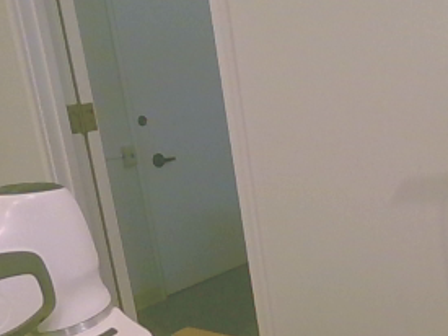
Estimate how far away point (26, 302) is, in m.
0.538
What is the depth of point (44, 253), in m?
0.564
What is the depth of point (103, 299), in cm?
61.7
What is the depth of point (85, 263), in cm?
59.5
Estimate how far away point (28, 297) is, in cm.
53.9
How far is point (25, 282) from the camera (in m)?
0.536
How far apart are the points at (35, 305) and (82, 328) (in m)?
0.064
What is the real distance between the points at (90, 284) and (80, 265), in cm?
2.4
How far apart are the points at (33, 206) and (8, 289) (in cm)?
7.8
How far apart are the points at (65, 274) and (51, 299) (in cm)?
3.1
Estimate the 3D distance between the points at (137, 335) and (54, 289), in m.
0.088
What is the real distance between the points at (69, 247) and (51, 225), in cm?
2.5
